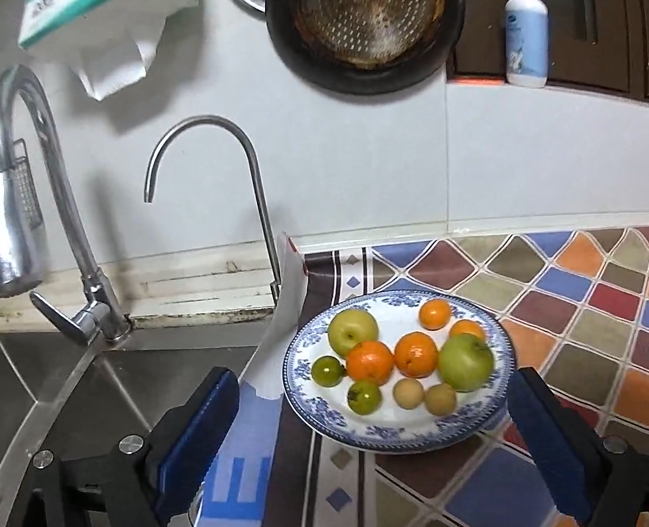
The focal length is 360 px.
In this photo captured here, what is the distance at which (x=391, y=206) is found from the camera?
461mm

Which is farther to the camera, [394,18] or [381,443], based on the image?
[394,18]

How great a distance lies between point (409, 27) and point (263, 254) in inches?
13.49

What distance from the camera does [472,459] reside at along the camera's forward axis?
220mm

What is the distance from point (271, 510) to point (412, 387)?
5.88 inches

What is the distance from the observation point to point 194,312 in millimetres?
473

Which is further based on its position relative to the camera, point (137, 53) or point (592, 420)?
point (137, 53)

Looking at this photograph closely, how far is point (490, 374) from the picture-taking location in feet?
0.862

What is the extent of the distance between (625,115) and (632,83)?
0.120 meters

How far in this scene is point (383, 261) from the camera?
461 millimetres

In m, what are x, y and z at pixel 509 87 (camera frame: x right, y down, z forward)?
(0.229, -0.230, 0.374)

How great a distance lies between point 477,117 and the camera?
0.397m

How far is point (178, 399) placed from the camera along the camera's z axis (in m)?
0.354

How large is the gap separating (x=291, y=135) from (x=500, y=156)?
27.3cm

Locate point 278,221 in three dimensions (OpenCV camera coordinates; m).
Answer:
(-0.062, -0.056, 0.479)

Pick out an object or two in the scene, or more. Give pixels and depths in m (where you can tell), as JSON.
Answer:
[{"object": "steel sink", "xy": [21, 400]}, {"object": "blue-and-white plate", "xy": [313, 412], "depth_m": 0.276}, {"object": "lotion bottle", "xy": [526, 28], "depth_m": 0.336}]

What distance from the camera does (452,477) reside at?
0.211 meters

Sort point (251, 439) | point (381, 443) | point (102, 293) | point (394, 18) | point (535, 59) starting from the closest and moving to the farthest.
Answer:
point (381, 443) < point (251, 439) < point (394, 18) < point (535, 59) < point (102, 293)
